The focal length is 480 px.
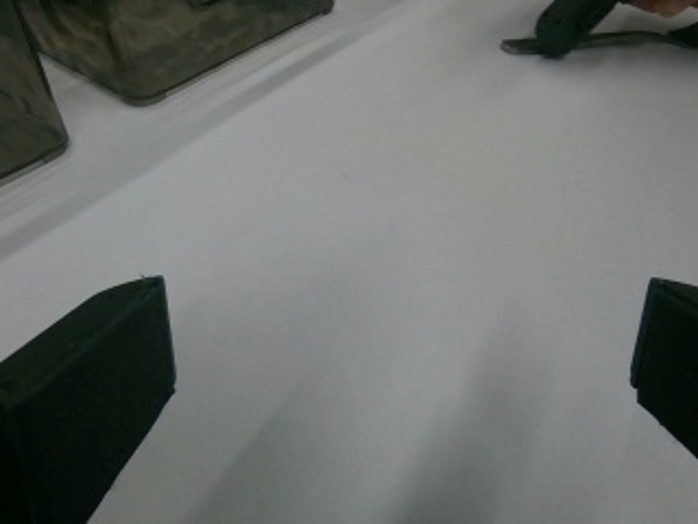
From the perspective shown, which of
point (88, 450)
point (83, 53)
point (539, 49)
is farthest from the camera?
point (539, 49)

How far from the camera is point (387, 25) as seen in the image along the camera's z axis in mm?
283

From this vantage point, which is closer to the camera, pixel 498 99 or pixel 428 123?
pixel 428 123

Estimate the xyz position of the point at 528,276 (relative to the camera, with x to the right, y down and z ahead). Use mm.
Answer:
(65, 5, 168)

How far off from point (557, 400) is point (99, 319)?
12.4cm

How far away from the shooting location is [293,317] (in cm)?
14.8

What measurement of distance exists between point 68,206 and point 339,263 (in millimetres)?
97

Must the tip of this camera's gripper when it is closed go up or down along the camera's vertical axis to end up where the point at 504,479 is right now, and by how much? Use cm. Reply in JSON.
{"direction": "down", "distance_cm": 5.0}

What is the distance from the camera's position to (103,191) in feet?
0.570

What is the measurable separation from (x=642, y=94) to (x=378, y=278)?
0.210 meters

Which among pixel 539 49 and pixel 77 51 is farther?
pixel 539 49

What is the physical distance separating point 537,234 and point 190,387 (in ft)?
0.444

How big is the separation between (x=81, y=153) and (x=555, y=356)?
7.35 inches

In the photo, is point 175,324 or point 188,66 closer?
point 175,324

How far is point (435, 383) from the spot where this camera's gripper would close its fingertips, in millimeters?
40

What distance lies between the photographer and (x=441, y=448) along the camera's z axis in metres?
0.126

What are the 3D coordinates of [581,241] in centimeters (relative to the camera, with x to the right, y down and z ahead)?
(9.1, -0.8, 18.2)

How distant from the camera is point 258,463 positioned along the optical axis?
120 mm

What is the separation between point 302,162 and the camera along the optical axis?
0.195 meters

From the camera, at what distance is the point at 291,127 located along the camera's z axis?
0.686ft

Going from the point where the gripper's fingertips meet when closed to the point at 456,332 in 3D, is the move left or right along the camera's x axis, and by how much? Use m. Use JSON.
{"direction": "right", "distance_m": 0.022}

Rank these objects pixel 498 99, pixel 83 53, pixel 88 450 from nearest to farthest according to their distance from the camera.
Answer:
pixel 88 450 → pixel 83 53 → pixel 498 99

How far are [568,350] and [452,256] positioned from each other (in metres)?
0.049

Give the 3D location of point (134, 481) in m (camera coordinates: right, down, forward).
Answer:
(-0.052, 0.053, 0.114)

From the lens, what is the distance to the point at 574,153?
0.219 m

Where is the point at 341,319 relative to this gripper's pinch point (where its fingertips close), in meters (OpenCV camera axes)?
(-0.015, 0.011, 0.036)

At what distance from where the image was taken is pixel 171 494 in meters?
0.113
